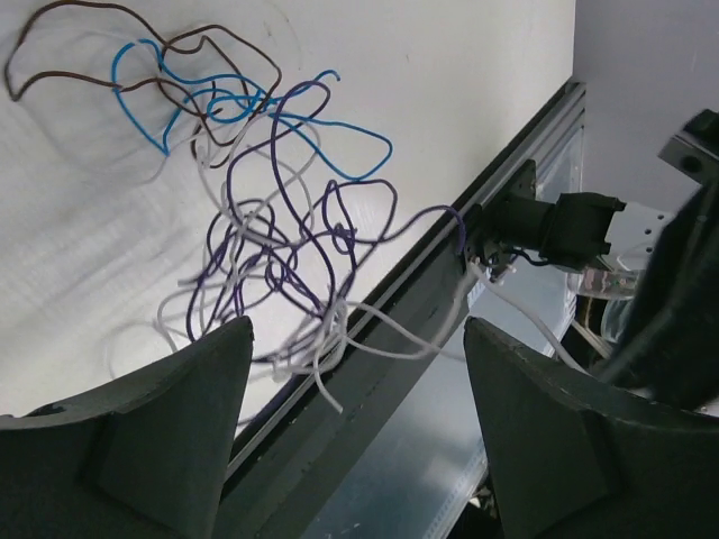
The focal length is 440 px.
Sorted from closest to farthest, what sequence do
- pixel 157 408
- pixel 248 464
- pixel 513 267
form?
pixel 157 408
pixel 248 464
pixel 513 267

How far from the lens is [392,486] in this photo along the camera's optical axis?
1.844 ft

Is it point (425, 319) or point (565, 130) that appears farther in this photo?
point (565, 130)

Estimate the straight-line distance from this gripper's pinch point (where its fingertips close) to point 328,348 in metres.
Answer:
0.246

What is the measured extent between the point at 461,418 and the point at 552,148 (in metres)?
0.431

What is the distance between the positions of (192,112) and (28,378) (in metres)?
0.159

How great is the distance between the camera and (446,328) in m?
0.547

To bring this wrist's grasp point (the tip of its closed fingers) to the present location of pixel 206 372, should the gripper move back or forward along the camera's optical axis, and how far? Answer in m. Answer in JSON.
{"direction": "back", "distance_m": 0.044}

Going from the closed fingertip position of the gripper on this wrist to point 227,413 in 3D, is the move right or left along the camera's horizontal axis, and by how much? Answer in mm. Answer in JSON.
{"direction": "left", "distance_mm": 36}

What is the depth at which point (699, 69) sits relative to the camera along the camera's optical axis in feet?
1.949

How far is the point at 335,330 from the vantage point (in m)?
0.390

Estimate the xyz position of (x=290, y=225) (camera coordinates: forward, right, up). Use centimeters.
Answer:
(31.6, -5.1, 3.7)

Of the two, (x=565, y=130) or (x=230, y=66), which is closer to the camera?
(x=230, y=66)

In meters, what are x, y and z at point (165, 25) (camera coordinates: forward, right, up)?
(0.217, -0.098, 0.125)

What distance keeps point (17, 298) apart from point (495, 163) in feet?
1.607

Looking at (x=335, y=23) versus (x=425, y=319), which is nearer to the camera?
(x=335, y=23)

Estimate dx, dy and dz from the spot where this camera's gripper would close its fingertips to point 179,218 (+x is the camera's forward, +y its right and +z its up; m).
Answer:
(0.101, -0.103, 0.050)

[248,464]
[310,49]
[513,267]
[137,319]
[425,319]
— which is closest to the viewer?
[137,319]

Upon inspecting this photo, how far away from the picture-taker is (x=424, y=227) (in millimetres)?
454

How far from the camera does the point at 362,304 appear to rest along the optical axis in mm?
408

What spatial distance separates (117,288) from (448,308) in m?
0.384

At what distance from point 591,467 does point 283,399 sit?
0.320 meters

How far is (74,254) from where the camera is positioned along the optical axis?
0.215 meters

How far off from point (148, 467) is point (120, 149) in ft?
0.620

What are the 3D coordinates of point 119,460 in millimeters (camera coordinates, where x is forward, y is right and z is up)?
(69, -38, -29)

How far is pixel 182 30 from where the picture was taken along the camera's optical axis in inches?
8.83

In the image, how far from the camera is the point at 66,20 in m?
0.188
